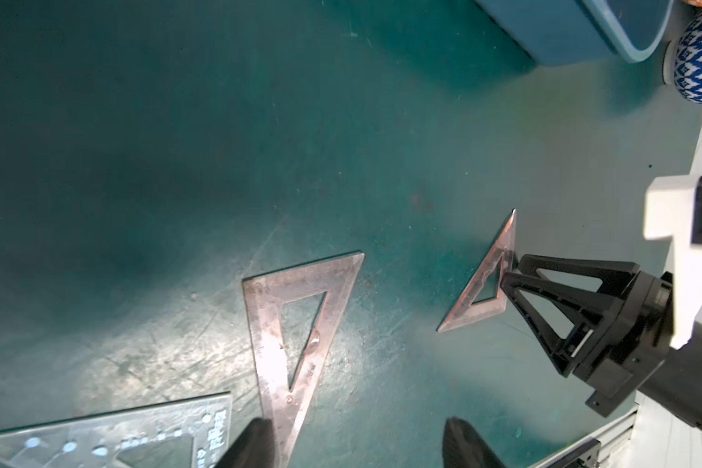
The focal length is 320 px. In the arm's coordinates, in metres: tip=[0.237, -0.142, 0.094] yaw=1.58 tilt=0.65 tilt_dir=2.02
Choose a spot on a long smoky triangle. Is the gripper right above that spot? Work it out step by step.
Long smoky triangle: pixel (268, 339)
Where the gripper would land: (269, 335)
Error right in the image: about -0.001 m
Error up in the image: about -0.002 m
Image right, in the arm's axes = (cos(yaw), sin(yaw)) = (cos(1.58), sin(1.58)) = (-0.009, 1.000)
Image up, in the arm's axes = (-sin(yaw), cos(yaw)) = (-1.000, -0.009)
Move = error right * image right + error up * image up = -0.001 * (-0.009, 1.000) + (-0.002) * (-1.000, -0.009) = (0.002, -0.001) m
Target = tip + move = (0.237, -0.142) + (0.002, -0.001) = (0.239, -0.143) m
Distance to move = sqrt(0.002^2 + (-0.001)^2) = 0.002 m
Lined up (within 0.02 m)? 0.002 < 0.02, so yes
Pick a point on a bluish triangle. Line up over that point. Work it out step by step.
Bluish triangle: pixel (61, 450)
Where the gripper would land: (269, 335)
Error right in the image: about -0.084 m
Error up in the image: about -0.025 m
Image right, in the arm's axes = (cos(yaw), sin(yaw)) = (cos(1.58), sin(1.58)) = (-0.009, 1.000)
Image up, in the arm's axes = (-sin(yaw), cos(yaw)) = (-1.000, -0.009)
Move = error right * image right + error up * image up = -0.084 * (-0.009, 1.000) + (-0.025) * (-1.000, -0.009) = (0.026, -0.084) m
Target = tip + move = (0.237, -0.142) + (0.026, -0.084) = (0.263, -0.226) m
Distance to move = sqrt(0.026^2 + (-0.084)^2) = 0.088 m
Lined up to begin with (within 0.02 m)? 0.088 >= 0.02, so no
